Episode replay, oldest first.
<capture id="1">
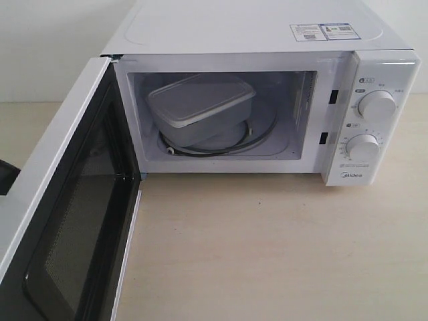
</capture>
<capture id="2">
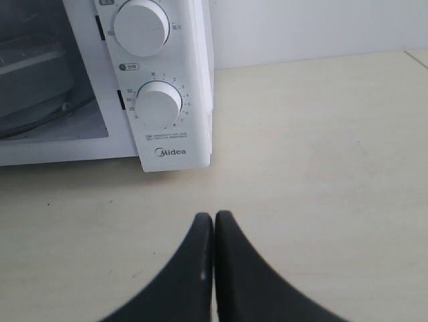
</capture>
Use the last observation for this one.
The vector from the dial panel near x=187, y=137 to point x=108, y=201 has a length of 12.1 cm.
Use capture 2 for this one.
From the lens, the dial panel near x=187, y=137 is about 35.7 cm away.
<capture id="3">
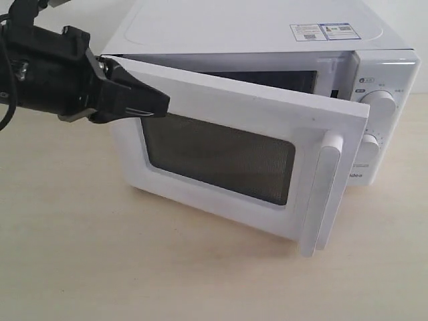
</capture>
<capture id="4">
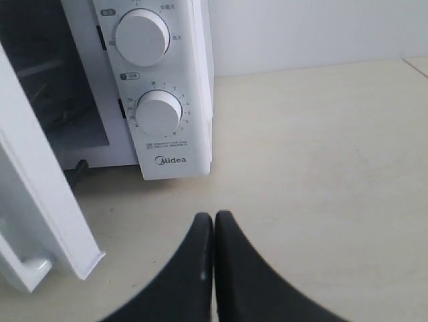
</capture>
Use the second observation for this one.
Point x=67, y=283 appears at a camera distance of 30.1 cm.
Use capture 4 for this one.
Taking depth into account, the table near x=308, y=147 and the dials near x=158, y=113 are 21.9 cm apart.
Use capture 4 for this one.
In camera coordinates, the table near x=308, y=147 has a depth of 44.0 cm.
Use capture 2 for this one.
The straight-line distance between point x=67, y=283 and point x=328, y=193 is 27.2 cm.
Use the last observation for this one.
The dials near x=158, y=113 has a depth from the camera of 31.9 cm.
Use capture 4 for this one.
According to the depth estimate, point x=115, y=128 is 38.1 cm from the camera.
